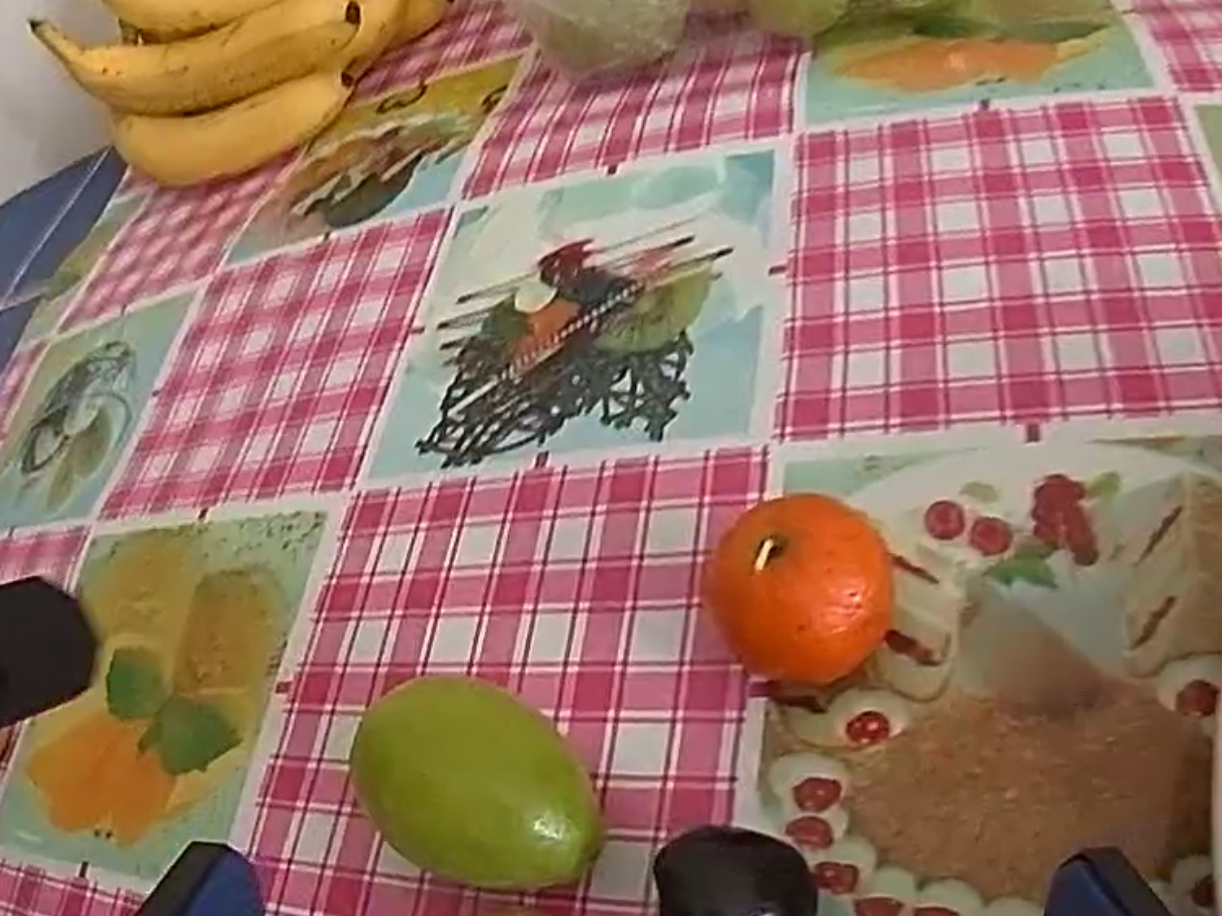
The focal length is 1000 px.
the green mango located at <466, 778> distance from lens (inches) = 7.0
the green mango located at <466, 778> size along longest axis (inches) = 2.1
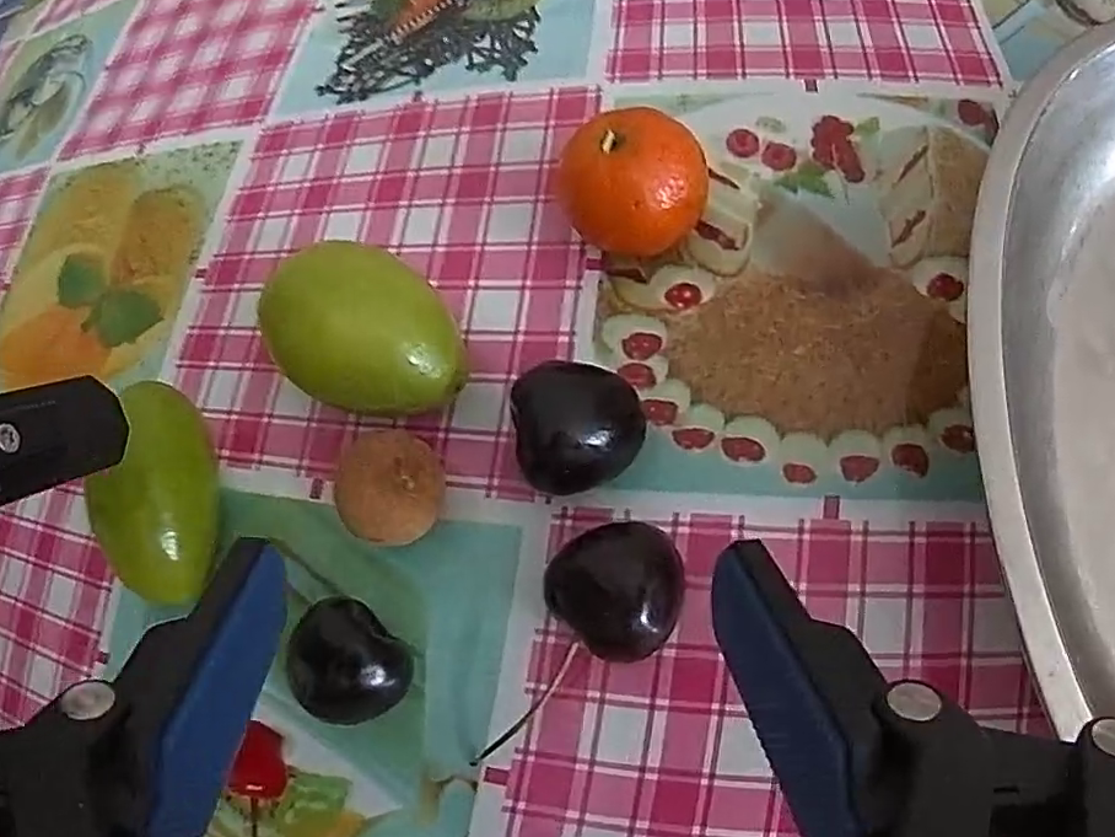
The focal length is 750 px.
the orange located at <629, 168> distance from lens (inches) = 6.3
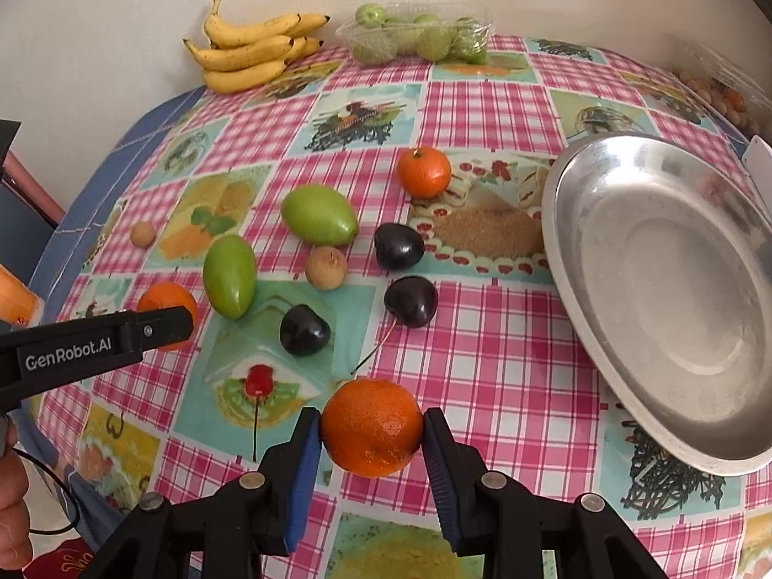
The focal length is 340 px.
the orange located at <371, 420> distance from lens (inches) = 4.1
